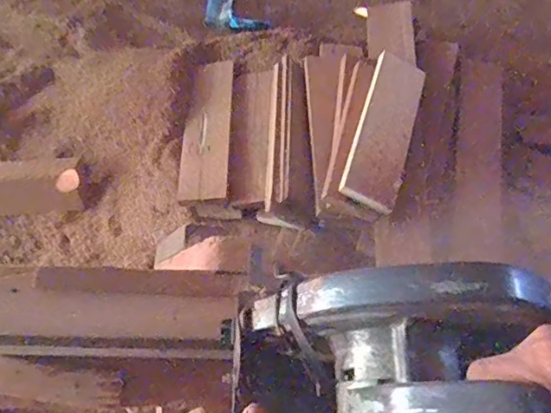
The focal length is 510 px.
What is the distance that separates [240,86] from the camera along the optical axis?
1320 mm

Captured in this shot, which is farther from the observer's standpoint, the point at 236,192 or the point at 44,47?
the point at 44,47

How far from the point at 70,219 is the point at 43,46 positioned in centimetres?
72.0

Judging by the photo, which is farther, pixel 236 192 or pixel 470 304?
pixel 236 192

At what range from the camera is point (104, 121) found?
133.9 centimetres

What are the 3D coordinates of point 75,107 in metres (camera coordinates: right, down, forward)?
(-0.543, -0.270, 1.398)

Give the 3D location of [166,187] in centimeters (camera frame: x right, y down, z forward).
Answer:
(-25.9, -4.4, 122.5)

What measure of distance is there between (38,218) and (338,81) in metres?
0.812

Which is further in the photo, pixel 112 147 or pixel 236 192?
pixel 112 147

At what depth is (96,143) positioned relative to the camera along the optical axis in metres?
1.343

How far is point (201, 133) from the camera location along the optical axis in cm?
126.7

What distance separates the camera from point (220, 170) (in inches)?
47.57

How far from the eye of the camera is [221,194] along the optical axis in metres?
1.175

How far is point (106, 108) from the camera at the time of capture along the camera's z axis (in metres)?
1.343

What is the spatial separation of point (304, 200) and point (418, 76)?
41.1 cm

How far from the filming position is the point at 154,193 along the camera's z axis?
1238 millimetres

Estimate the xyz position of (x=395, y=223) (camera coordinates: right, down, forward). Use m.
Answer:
(0.245, 0.034, 1.048)

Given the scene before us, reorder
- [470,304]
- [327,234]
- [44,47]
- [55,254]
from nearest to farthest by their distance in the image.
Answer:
[470,304]
[327,234]
[55,254]
[44,47]

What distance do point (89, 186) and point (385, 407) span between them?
45.25 inches

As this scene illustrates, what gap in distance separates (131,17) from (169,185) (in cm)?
79.6

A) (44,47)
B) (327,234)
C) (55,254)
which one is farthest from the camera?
(44,47)

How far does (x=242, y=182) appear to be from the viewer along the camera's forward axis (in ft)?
3.880

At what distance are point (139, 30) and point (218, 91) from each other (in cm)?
55.8
